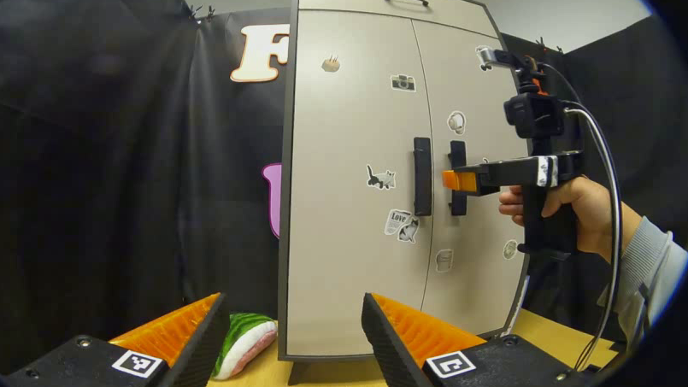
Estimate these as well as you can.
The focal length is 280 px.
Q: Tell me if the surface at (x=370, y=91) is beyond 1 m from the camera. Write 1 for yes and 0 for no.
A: 0
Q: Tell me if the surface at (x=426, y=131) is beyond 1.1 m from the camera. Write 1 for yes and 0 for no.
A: 0
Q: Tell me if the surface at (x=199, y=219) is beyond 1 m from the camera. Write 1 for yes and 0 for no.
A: 0
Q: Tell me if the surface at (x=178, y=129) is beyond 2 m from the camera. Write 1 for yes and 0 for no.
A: 0
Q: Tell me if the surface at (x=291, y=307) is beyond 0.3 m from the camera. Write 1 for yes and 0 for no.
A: 1
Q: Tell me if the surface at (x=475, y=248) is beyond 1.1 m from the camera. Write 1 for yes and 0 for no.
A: 0
